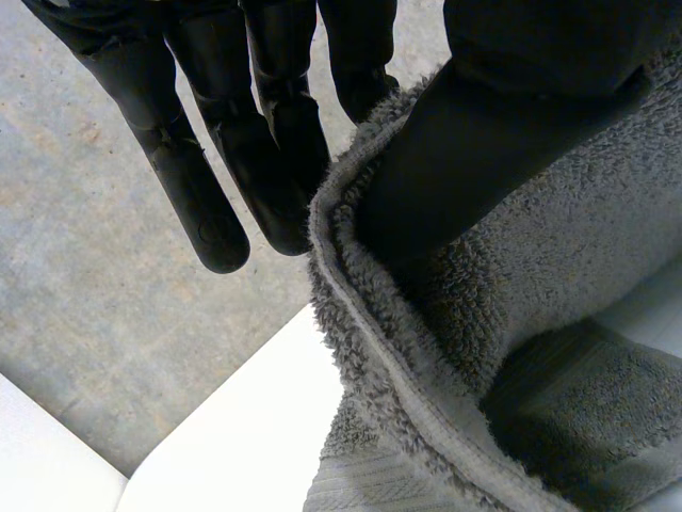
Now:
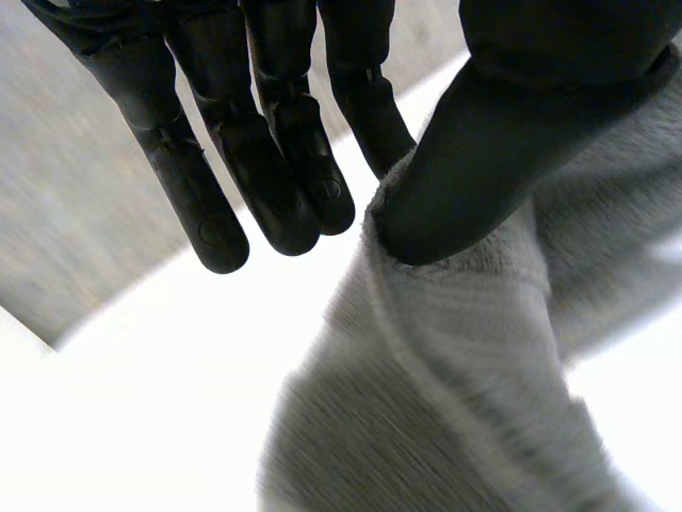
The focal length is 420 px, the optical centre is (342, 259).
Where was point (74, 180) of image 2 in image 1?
[142, 314]
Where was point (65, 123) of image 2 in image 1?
[133, 264]
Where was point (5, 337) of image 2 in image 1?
[87, 475]
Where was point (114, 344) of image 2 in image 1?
[184, 475]
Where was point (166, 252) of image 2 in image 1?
[229, 369]
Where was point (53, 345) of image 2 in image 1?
[131, 475]
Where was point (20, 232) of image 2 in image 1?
[99, 368]
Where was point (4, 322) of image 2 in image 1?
[86, 459]
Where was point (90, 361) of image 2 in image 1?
[162, 496]
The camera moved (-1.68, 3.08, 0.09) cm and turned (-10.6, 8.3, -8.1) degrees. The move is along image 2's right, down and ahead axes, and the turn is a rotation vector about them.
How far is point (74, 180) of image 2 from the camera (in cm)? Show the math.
In image 1: (142, 314)
Lens distortion: small
Corrected for the turn = (142, 314) rotated by (10.6, -8.3, 8.1) degrees = (61, 202)
Disparity in y = 202 - 180 = 22 px
Pixels from centre = 202 - 259 = -57 px
Depth = (focal length * move down - pixels from centre * move ahead) / disparity = (420 * 3.08 - (-57) * 0.09) / 22 = (1293.6 - (-5.13)) / 22 = 1298.73 / 22 = 59.0 cm
